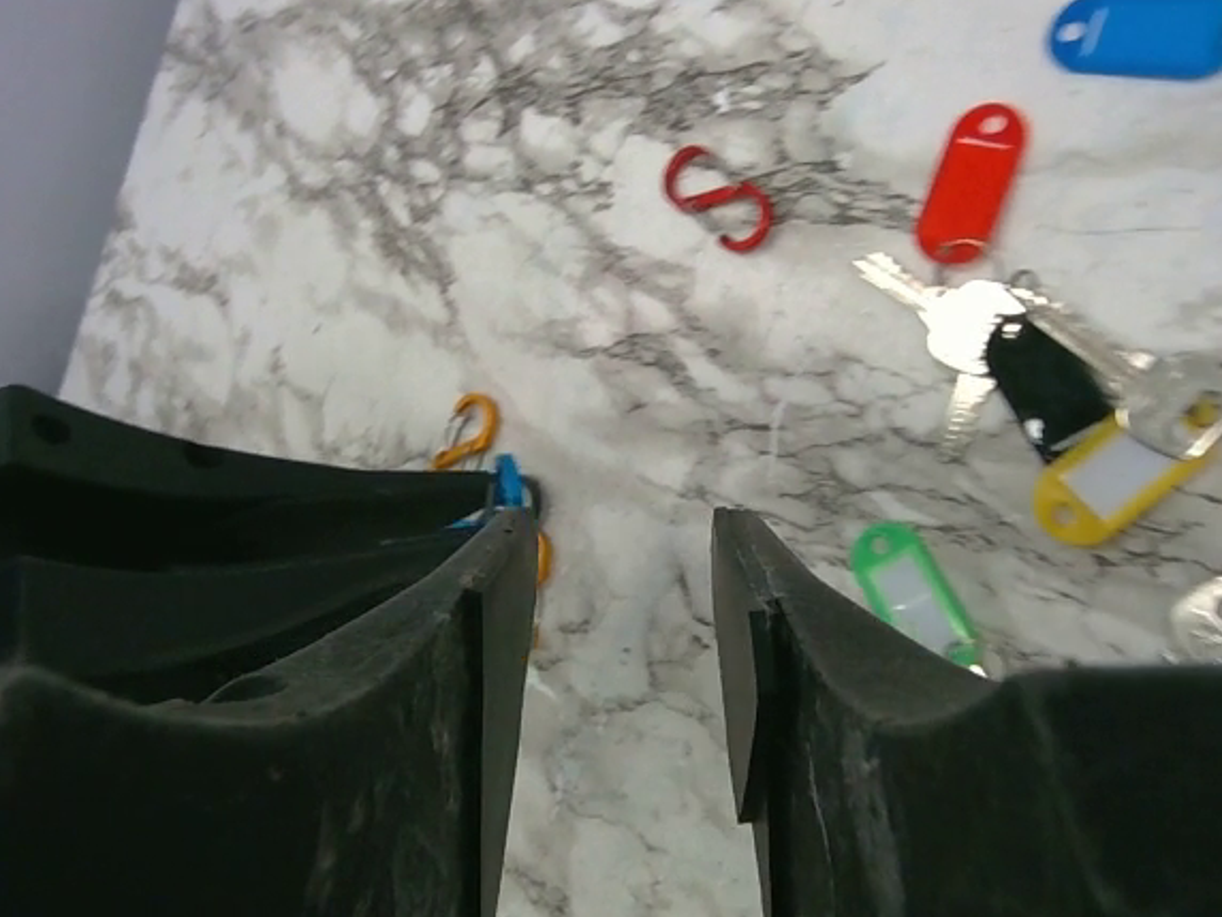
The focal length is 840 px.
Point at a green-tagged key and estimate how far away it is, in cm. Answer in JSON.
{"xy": [906, 588], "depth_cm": 24.0}
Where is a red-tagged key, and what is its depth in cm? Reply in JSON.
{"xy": [979, 165], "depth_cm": 23.9}
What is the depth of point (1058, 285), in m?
0.23
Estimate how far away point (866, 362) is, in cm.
25.6
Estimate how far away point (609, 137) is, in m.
0.33
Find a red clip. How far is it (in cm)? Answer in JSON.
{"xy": [693, 204], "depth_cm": 29.5}
